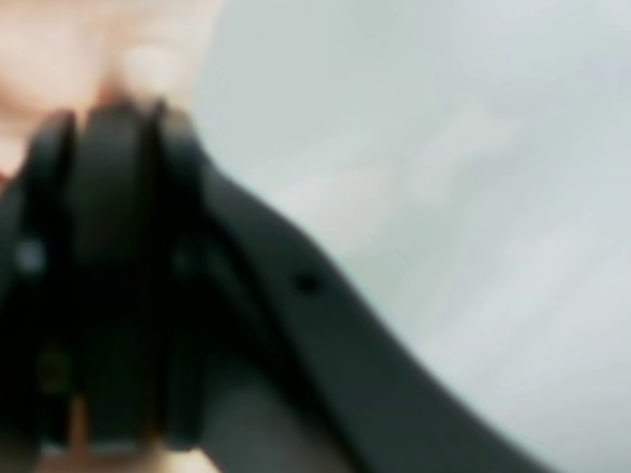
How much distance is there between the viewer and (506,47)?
1.119 ft

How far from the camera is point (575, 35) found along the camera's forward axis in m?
0.34

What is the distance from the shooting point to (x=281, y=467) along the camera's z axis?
79mm

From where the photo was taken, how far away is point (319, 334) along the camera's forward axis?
7.8 cm

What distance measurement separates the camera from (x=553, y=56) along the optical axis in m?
0.35
